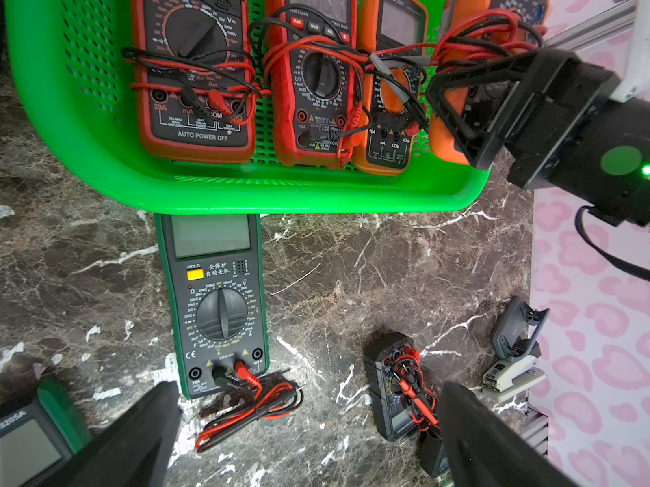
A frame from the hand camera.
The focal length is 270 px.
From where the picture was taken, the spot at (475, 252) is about 0.466m away.
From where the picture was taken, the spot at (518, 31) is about 0.204m away.
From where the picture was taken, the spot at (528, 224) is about 0.546m away.
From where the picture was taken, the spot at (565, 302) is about 0.605m away.
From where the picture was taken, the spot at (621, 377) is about 0.545m away.
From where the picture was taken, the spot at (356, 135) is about 0.250m away.
